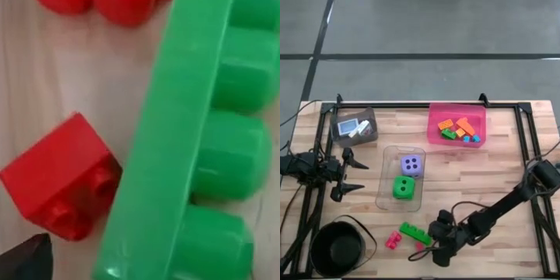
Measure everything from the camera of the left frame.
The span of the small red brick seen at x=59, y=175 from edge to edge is 3.1 centimeters.
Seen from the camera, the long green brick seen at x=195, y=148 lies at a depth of 10.3 centimeters.
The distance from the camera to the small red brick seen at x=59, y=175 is 11.1 centimeters.
